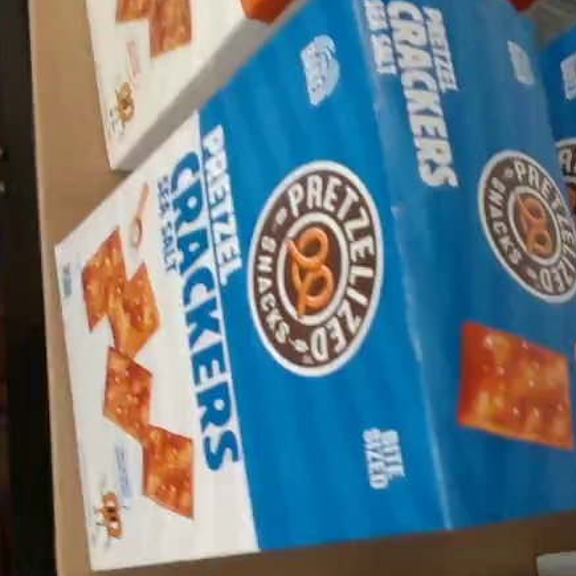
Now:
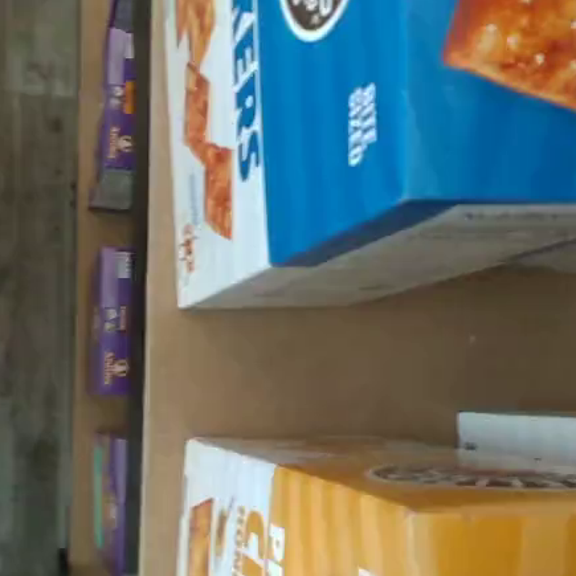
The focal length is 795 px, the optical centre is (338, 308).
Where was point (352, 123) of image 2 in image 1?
[370, 454]
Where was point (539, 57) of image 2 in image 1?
[515, 410]
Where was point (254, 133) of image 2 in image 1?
[229, 432]
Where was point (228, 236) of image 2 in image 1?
[186, 514]
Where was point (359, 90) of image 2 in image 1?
[376, 430]
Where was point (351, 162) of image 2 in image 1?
[373, 484]
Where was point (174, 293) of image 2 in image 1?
[84, 555]
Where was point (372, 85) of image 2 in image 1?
[393, 431]
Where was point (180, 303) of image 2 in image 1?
[95, 566]
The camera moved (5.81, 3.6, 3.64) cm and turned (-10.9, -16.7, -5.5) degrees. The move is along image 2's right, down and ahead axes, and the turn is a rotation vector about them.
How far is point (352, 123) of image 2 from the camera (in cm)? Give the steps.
Same point in image 1: (370, 454)
Lens distortion: small
Without the rotation = (370, 454) rotated by (10.9, 16.7, 5.5) degrees = (602, 318)
Shift in x = 602 - 352 = 250 px
Pixels from centre = 602 - 338 = 264 px
Depth = (focal length · move right - pixels from centre · move ahead) / shift = (795 · 5.81 - 264 · 3.64) / 250 = (4618.95 - 960.96) / 250 = 3657.99 / 250 = 14.6 cm
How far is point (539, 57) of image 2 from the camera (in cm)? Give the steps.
Same point in image 1: (515, 410)
Lens distortion: small
Without the rotation = (515, 410) rotated by (10.9, 16.7, 5.5) degrees = (776, 291)
Shift in x = 776 - 539 = 237 px
Pixels from centre = 776 - 338 = 438 px
Depth = (focal length · move right - pixels from centre · move ahead) / shift = (795 · 5.81 - 438 · 3.64) / 237 = (4618.95 - 1594.32) / 237 = 3024.63 / 237 = 12.8 cm
